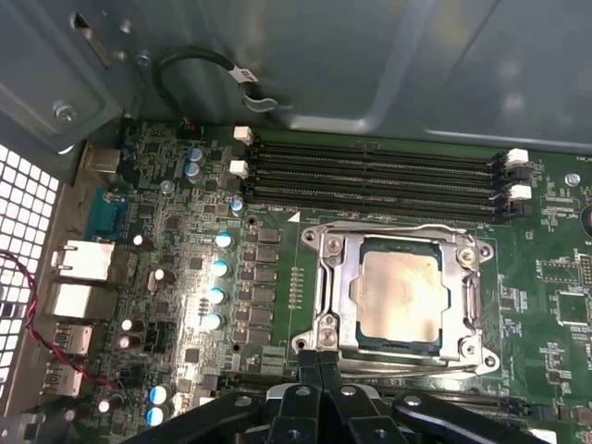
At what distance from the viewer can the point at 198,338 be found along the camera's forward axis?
0.18 metres

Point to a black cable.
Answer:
(197,54)

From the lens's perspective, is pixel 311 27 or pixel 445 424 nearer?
pixel 445 424

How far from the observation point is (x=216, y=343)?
183 mm

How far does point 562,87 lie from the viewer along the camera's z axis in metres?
0.16

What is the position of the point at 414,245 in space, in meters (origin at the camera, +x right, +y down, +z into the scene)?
(0.063, 0.010, 0.192)

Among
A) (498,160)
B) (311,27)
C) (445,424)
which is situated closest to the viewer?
(445,424)

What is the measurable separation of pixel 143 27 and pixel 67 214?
9.1 centimetres

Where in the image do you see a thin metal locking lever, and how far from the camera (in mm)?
(398, 228), 195 mm

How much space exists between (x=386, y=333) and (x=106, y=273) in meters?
0.13

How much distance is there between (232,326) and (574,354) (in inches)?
6.80

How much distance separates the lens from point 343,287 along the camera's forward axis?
0.18 meters

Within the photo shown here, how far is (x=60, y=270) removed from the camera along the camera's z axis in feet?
0.54

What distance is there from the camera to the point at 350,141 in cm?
21.1

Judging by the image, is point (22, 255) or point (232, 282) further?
point (232, 282)

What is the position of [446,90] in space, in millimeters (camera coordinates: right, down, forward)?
(72, -64, 171)

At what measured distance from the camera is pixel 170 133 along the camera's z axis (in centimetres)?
21.4

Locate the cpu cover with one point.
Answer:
[348,277]

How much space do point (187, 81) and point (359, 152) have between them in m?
0.10

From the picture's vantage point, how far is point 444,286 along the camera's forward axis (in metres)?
0.18
